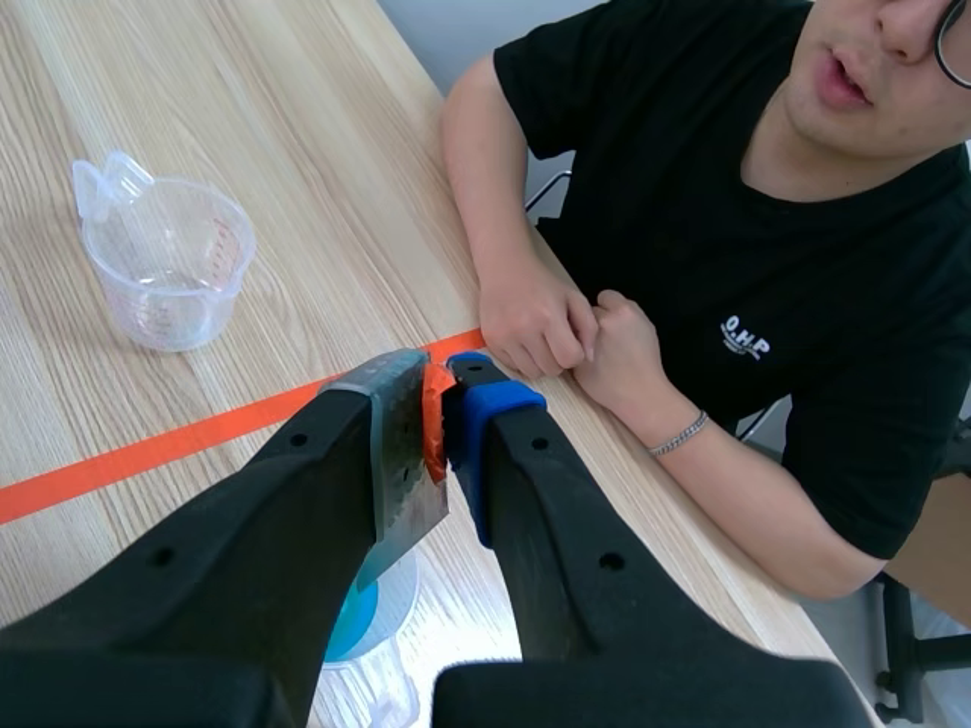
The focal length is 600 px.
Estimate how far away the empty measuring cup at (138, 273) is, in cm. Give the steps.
Real size ≈ 10.3 cm
Opposite edges: (118, 328), (175, 179)
Size in the image = √((175 - 118)² + (328 - 179)²) = 160 px
Distance from the camera = focal length · real size / size in the image = 600 · 10.3 / 160 = 38.6 cm
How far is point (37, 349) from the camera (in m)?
0.371
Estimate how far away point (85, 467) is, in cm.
35.1
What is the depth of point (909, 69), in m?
0.364
